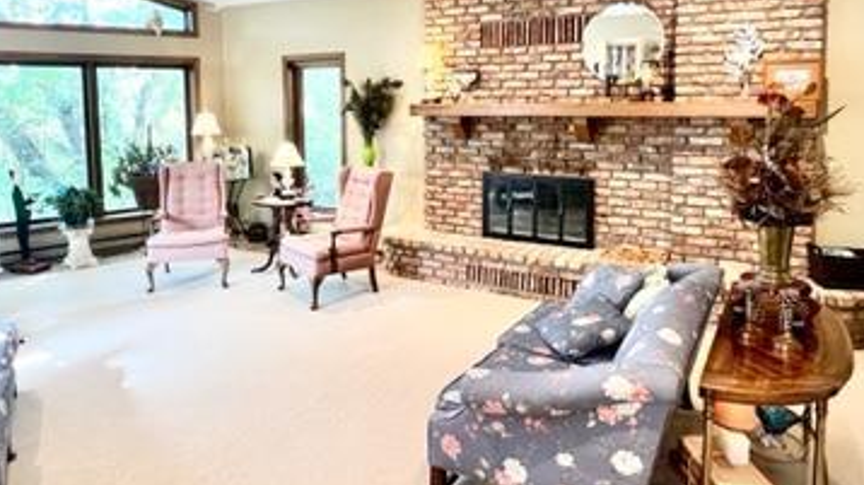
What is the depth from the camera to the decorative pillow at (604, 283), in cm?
341.8
